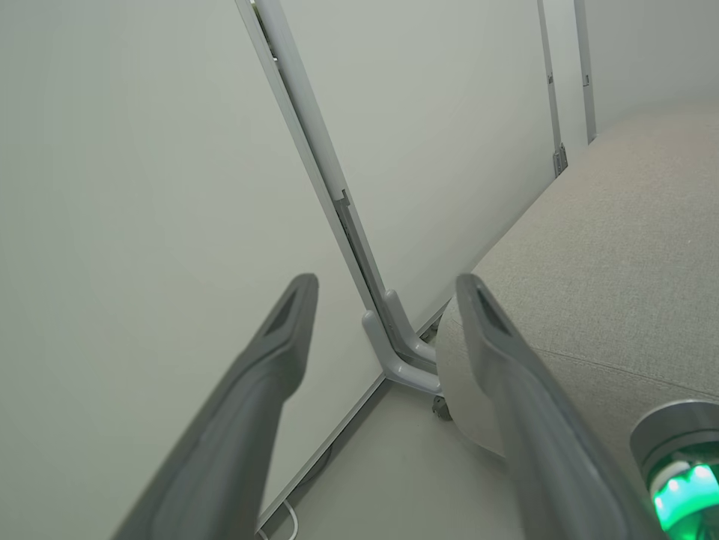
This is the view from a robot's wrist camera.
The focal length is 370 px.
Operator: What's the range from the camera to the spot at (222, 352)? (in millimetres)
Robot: ~605 millimetres
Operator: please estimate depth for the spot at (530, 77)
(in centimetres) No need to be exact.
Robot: ~122 centimetres
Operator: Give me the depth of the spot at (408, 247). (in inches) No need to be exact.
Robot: ~35 inches
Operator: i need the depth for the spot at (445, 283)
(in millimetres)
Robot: ~998 millimetres
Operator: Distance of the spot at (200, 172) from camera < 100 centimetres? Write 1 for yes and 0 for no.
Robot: 1
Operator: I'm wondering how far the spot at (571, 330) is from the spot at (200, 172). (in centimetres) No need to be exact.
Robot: ~55 centimetres
